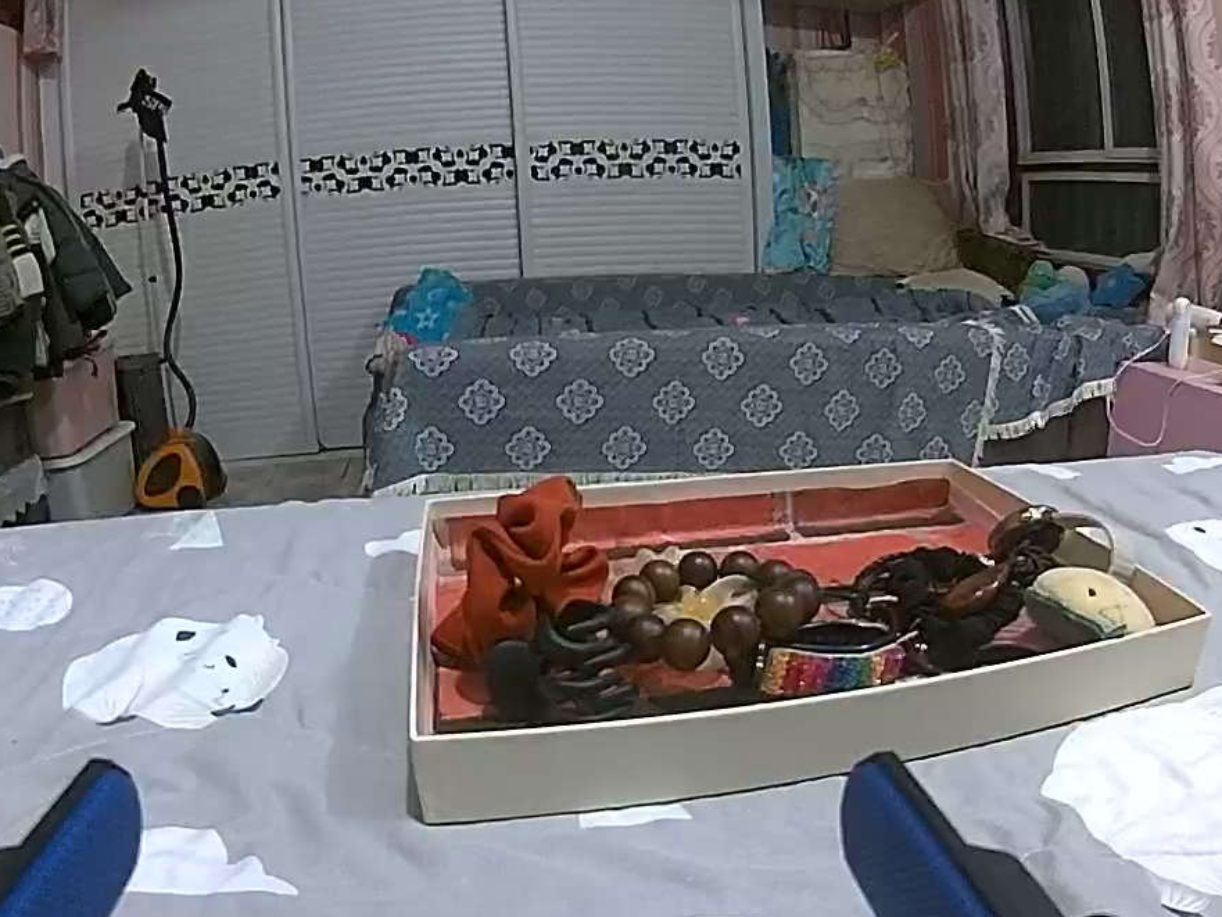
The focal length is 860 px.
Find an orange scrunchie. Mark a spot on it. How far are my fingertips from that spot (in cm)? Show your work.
Where the fingertips would meet: pixel (483, 733), depth ≈ 13.1 cm
Orange scrunchie: pixel (526, 566), depth ≈ 31.2 cm
Forward = object depth - fingertip depth = 31.2 - 13.1 = 18.1 cm
Right of the fingertips ≈ 1.5 cm
Down from the fingertips ≈ -1.4 cm
Total distance = √(forward² + right² + down²) = √(18.1² + 1.5² + (-1.4)²) = 18.2 cm
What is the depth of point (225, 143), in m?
3.213
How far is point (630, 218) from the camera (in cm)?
338.9
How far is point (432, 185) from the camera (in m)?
3.321
